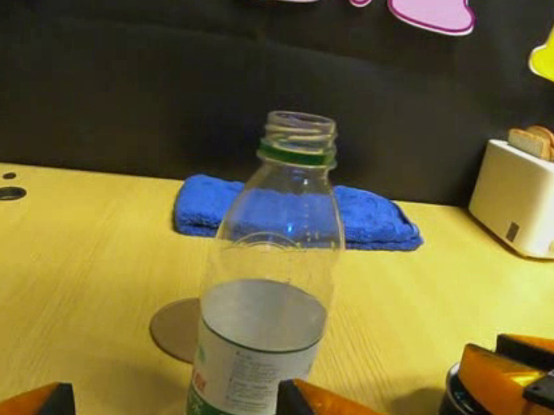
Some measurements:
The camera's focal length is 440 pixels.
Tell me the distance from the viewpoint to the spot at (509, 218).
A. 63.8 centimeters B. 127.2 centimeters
A
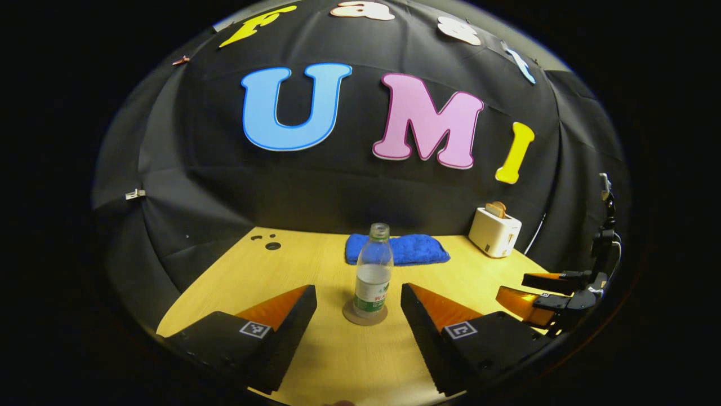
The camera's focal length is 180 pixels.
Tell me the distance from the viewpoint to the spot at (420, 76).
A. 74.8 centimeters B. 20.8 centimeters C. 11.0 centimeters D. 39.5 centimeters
D
